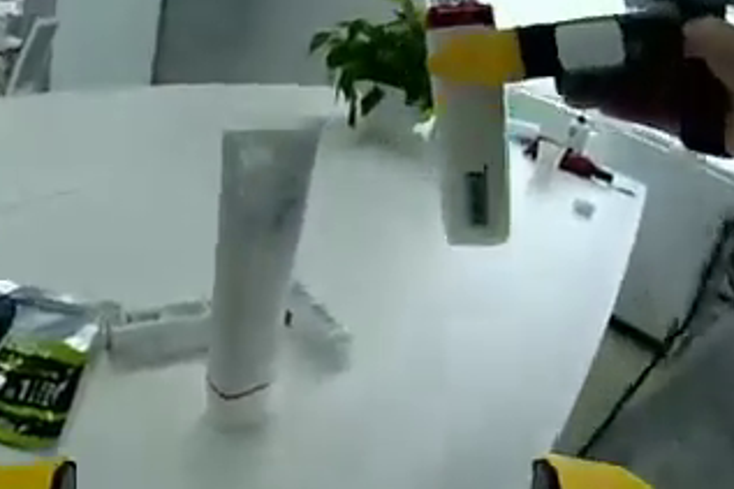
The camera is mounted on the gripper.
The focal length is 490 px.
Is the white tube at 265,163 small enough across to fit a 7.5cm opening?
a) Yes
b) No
a

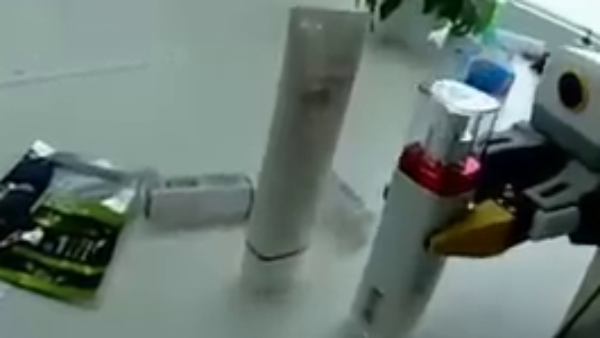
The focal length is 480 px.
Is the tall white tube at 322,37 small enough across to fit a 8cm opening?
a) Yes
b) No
a

